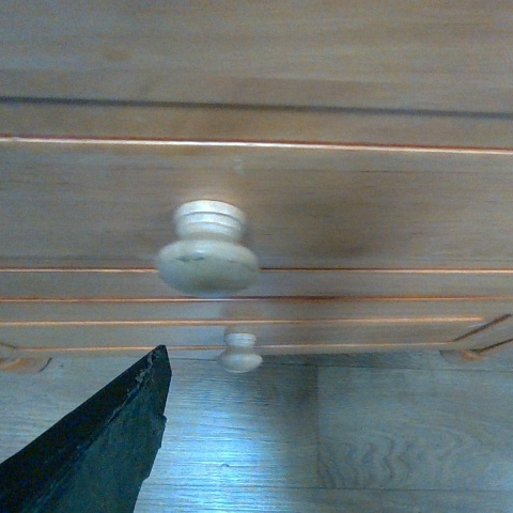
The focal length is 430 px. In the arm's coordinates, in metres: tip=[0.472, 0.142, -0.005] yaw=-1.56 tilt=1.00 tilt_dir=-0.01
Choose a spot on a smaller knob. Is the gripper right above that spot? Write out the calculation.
Smaller knob: at (238, 358)
Going straight down, the gripper lands at: (292, 446)
Gap right in the picture ≈ -0.037 m
Gap up in the picture ≈ 0.033 m
Picture right, in the arm's axes = (cos(yaw), sin(yaw)) = (cos(-1.56), sin(-1.56)) = (0.011, -1.000)
Picture up, in the arm's axes = (-sin(yaw), cos(yaw)) = (1.000, 0.011)
Move = gap right * picture right + gap up * picture up = -0.037 * (0.011, -1.000) + 0.033 * (1.000, 0.011) = (0.033, 0.037) m
Goal = tip + move = (0.472, 0.142) + (0.033, 0.037) = (0.505, 0.179) m
Distance to move = sqrt(0.033^2 + 0.037^2) = 0.050 m
Lined up (within 0.02 m)? 0.050 >= 0.02, so no
